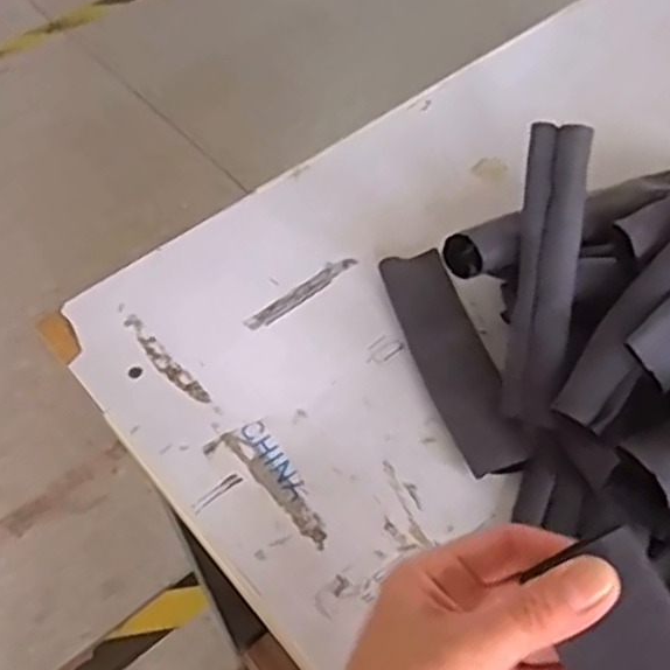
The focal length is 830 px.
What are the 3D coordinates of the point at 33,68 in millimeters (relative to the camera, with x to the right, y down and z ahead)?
(-709, -627, 1999)

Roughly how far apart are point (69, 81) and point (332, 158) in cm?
164.8

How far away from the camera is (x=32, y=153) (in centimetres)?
202.4

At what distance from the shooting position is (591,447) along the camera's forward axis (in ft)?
1.300

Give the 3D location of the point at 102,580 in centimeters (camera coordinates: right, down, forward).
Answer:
(-33.4, 35.3, 119.8)

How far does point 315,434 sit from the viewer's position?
1.493 feet

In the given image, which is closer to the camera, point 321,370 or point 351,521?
point 351,521

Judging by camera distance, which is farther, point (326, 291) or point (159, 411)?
point (326, 291)

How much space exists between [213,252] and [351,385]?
0.134m

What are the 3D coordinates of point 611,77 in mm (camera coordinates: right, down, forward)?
(201, -188, 609)

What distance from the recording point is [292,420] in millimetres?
462

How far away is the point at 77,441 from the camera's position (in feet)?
4.351

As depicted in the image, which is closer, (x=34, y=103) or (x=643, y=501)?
(x=643, y=501)

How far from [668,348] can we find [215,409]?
23.9cm

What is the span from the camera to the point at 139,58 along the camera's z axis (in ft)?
6.701

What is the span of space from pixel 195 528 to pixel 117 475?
3.017 feet

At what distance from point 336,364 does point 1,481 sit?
0.997 meters

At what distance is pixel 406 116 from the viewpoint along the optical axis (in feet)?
1.979

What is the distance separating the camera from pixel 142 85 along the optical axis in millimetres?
2048

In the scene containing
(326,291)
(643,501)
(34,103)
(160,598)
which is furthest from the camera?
(34,103)

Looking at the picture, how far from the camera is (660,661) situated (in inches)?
10.99

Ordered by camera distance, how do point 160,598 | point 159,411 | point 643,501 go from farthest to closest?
point 160,598 > point 159,411 > point 643,501

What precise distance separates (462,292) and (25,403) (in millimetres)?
1058
